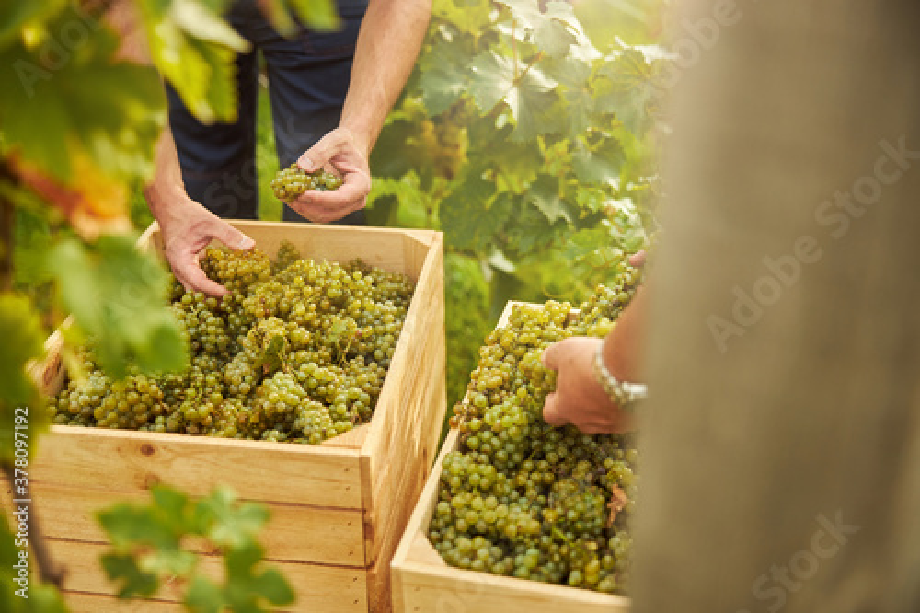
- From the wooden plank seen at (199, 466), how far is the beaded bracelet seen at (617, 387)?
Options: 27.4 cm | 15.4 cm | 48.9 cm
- 48.9 cm
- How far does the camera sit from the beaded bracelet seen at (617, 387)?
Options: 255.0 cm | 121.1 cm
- 121.1 cm
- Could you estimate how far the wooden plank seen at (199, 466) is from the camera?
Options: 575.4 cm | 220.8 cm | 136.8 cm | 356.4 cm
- 136.8 cm
